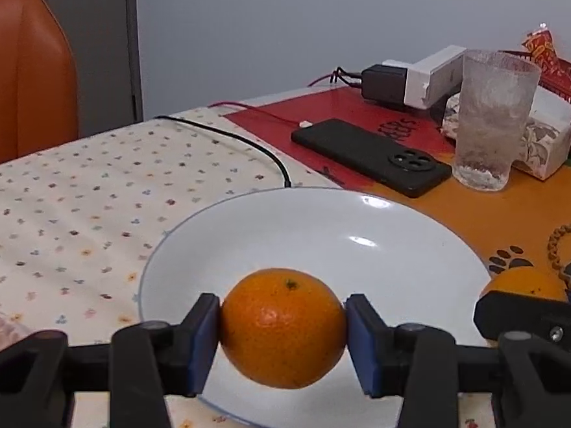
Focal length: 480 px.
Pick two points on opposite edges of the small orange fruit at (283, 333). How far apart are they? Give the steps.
Real size ≈ 3.6 cm
Opposite edges: (283, 268), (283, 388)
Size in pixels = 388 − 268 = 120 px
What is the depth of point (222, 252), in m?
0.317
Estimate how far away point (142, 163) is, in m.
0.466
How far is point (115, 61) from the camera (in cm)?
186.7
